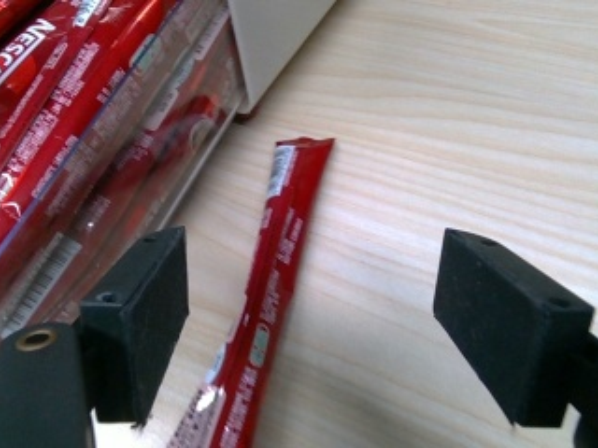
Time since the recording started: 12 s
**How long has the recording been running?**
The recording has been running for 12 seconds.

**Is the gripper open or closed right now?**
It is open.

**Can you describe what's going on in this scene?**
A slim red packet lies on a pale wood-grain surface, between two black gripper jaws. To the left, a clear-sided container holds more red packets, some with white lettering. Nothing is being held by the gripper.

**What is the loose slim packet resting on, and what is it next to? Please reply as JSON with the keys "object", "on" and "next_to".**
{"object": "loose red packet", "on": "pale wood-grain surface", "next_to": "clear-sided container of red packets"}

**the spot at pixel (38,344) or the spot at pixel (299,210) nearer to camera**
The spot at pixel (38,344)

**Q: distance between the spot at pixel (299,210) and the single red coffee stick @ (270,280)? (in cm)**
About 3.4 centimeters

